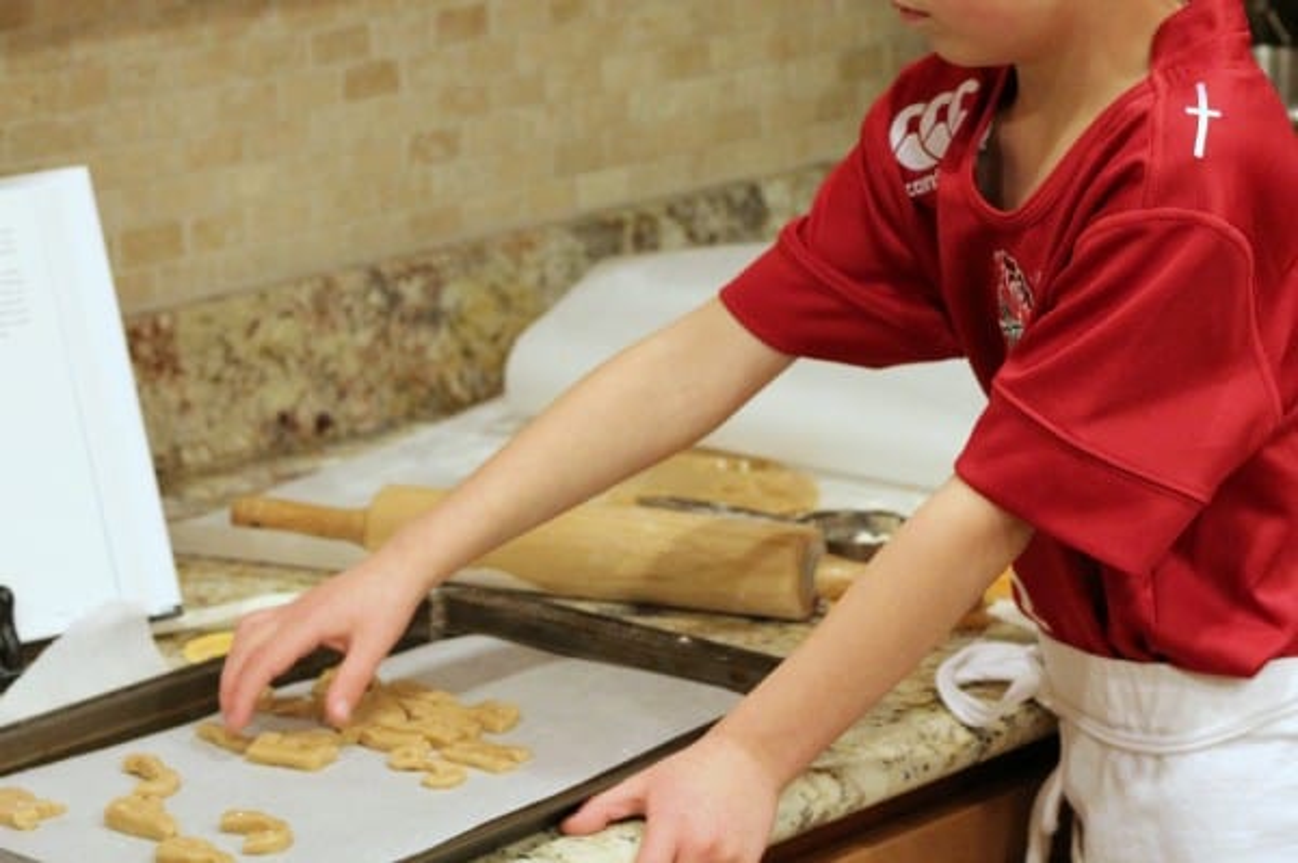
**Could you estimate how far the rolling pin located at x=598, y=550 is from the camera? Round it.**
Around 2.3 meters.

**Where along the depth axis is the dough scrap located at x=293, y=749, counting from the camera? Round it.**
Around 2.1 meters.

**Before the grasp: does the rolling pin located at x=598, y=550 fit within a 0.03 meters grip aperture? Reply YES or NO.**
NO.

